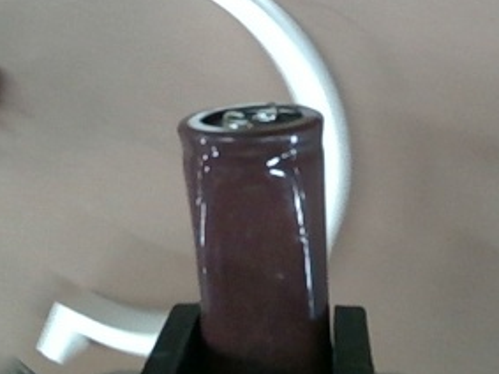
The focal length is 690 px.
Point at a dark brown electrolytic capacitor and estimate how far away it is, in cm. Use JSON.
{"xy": [254, 156], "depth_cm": 13.5}
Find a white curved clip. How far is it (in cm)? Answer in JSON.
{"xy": [78, 321], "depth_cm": 28.8}
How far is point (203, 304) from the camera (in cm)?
14.4
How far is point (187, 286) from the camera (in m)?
0.30
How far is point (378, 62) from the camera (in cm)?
26.7
